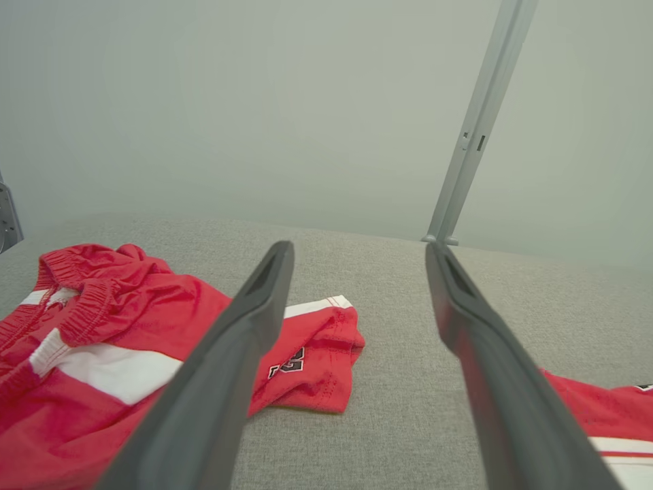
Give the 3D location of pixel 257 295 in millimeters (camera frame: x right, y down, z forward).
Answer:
(-17, 12, 85)

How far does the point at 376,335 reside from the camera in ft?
1.01

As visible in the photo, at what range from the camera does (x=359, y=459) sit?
21.8 cm

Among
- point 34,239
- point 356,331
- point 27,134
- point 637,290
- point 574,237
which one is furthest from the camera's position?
point 574,237

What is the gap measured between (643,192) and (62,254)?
3.897 feet

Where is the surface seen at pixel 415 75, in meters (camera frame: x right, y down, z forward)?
(0.182, -0.348, 0.660)

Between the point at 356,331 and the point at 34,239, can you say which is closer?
the point at 356,331

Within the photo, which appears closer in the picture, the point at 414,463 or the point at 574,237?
the point at 414,463

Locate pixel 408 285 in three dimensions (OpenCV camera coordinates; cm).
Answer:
(9.6, 4.7, 38.6)

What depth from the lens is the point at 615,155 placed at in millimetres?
752

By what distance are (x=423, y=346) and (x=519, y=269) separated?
0.27m

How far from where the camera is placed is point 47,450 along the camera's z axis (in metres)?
0.18

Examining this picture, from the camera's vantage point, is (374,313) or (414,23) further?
(414,23)

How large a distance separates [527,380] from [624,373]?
371 millimetres

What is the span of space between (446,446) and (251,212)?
25.95 inches

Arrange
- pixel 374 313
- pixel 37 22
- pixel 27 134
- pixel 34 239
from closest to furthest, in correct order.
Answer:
1. pixel 374 313
2. pixel 34 239
3. pixel 37 22
4. pixel 27 134

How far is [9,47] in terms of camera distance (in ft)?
2.02

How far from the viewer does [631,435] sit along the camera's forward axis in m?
0.24

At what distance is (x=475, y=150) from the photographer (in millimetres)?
741

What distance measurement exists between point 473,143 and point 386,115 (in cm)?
21.6

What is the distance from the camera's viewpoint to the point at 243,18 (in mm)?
606

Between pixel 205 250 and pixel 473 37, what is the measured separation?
0.65 metres

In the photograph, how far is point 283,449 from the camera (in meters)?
0.22
